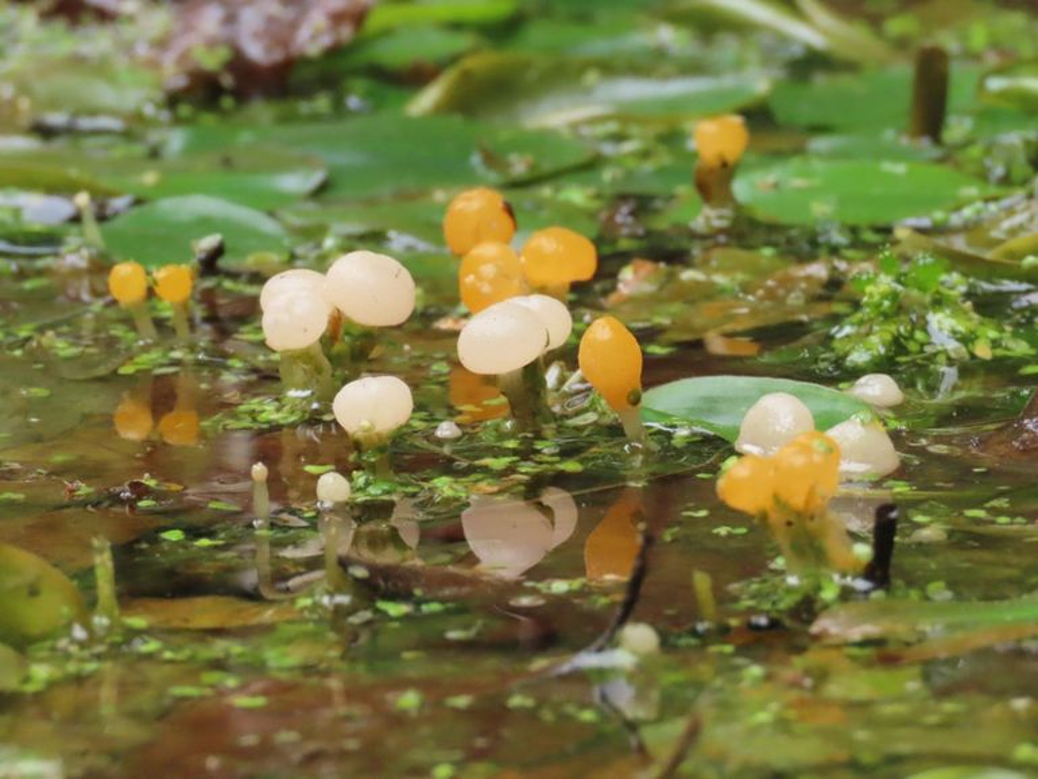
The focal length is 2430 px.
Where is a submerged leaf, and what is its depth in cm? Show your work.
Location: (736, 400)
Edge pixels: (642, 403), (866, 403)
Span in the image = 866 - 642 = 224 px
Real span ~ 1.6 cm
Distance = focal length * real span / span in the image = 2430 * 1.6 / 224 = 17.4 cm
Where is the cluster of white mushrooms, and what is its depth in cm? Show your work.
Location: (326, 313)
Edge pixels: (316, 271), (387, 440)
Span in the image = sqrt((387 - 316)**2 + (440 - 271)**2) = 183 px
Real span ~ 1.3 cm
Distance = focal length * real span / span in the image = 2430 * 1.3 / 183 = 17.3 cm
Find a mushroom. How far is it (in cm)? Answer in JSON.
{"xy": [507, 353], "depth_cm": 16.5}
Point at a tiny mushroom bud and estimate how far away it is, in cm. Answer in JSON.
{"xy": [615, 369], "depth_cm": 16.4}
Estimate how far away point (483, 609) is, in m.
0.149
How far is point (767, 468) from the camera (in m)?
0.141
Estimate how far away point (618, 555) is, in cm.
15.6
